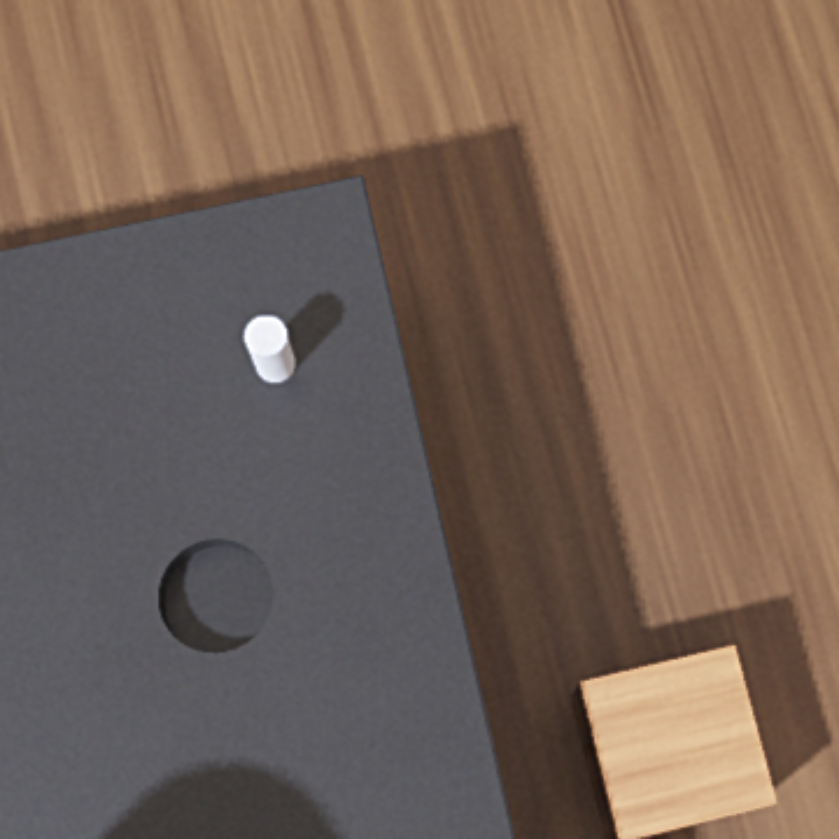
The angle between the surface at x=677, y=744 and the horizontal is 0 deg.
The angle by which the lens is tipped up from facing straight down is 14 deg.
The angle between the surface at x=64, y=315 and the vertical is 90 deg.
